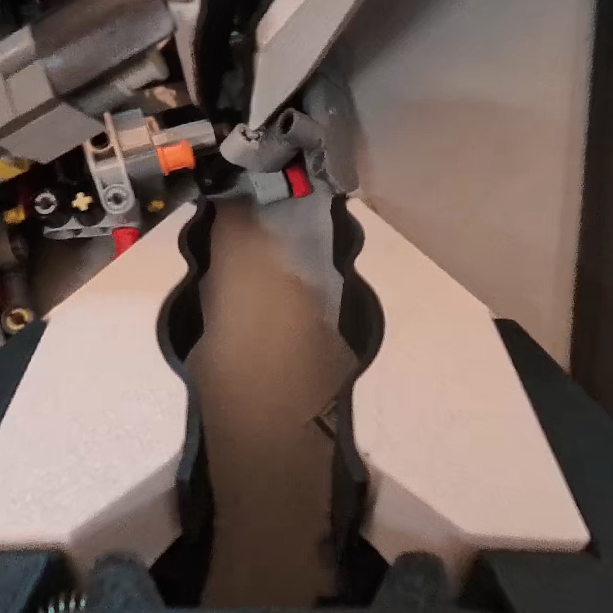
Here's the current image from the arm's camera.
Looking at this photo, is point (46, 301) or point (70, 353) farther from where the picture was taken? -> point (46, 301)
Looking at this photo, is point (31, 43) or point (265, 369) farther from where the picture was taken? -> point (265, 369)
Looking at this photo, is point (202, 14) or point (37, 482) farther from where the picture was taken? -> point (202, 14)
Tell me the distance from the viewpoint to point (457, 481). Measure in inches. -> 2.8 inches
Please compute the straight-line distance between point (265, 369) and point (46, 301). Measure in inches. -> 2.4 inches
